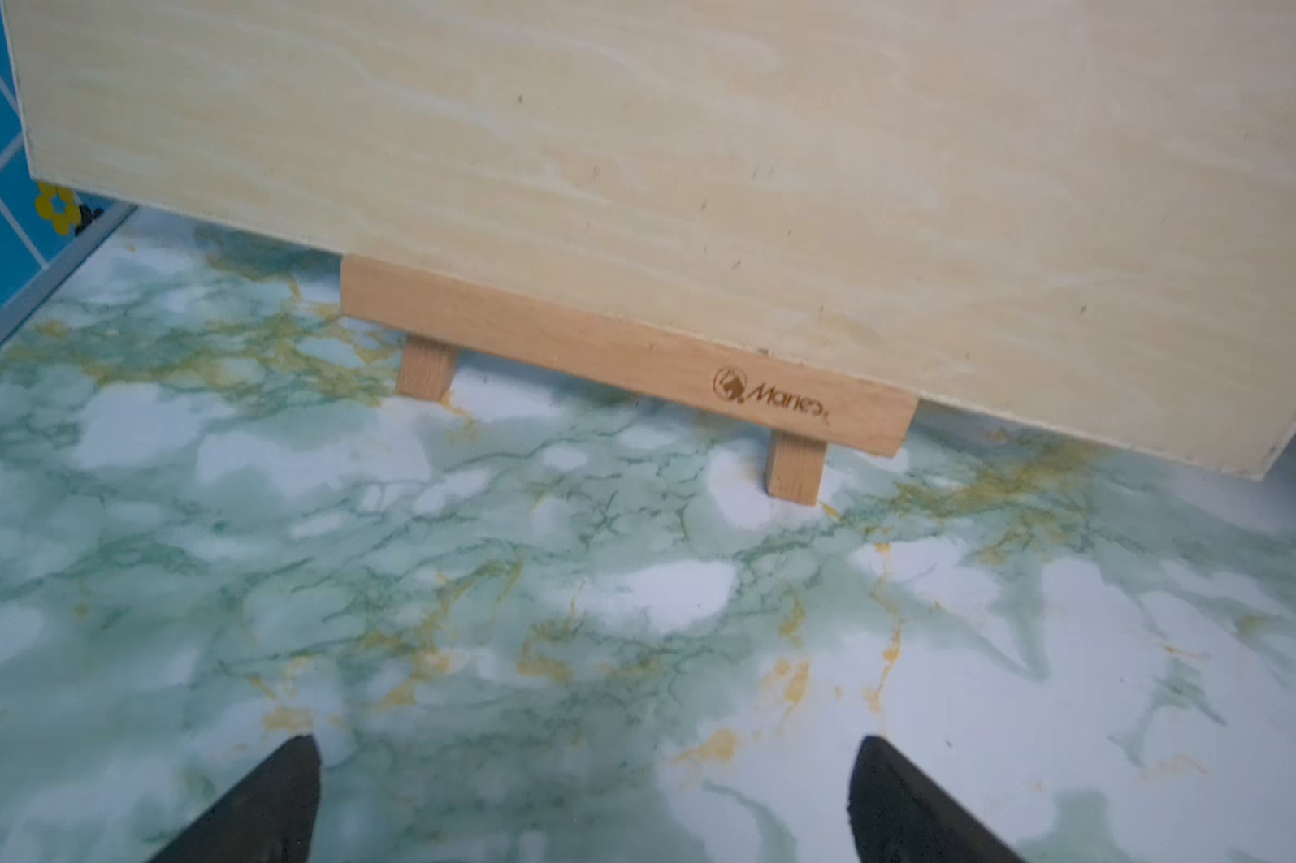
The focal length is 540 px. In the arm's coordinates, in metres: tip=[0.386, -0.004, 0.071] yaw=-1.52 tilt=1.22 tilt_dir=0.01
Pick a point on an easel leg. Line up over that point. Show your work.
Easel leg: at (794, 472)
Where the gripper would land: (551, 836)
Offset right in the image ≈ 0.088 m
Offset up in the image ≈ 0.108 m
Image right, in the arm's axes = (cos(yaw), sin(yaw)) = (cos(-1.52), sin(-1.52)) = (0.051, -0.999)
Image up, in the arm's axes = (-sin(yaw), cos(yaw)) = (0.999, 0.051)
Move = offset right × image right + offset up × image up = 0.088 × (0.051, -0.999) + 0.108 × (0.999, 0.051) = (0.112, -0.082) m
New position = tip + move = (0.386, -0.004) + (0.112, -0.082) = (0.498, -0.086) m
Length of the move = √(0.112² + (-0.082)²) = 0.139 m
Lined up already (within 0.02 m)? 0.139 ≥ 0.02, so no
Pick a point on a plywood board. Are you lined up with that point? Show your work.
Plywood board: at (989, 204)
Where the gripper would land: (551, 836)
Offset right in the image ≈ 0.107 m
Offset up in the image ≈ 0.119 m
Image right, in the arm's axes = (cos(yaw), sin(yaw)) = (cos(-1.52), sin(-1.52)) = (0.051, -0.999)
Image up, in the arm's axes = (-sin(yaw), cos(yaw)) = (0.999, 0.051)
Move = offset right × image right + offset up × image up = 0.107 × (0.051, -0.999) + 0.119 × (0.999, 0.051) = (0.124, -0.101) m
New position = tip + move = (0.386, -0.004) + (0.124, -0.101) = (0.510, -0.105) m
Length of the move = √(0.124² + (-0.101)²) = 0.160 m
Lined up (within 0.02 m)? 0.160 ≥ 0.02, so no
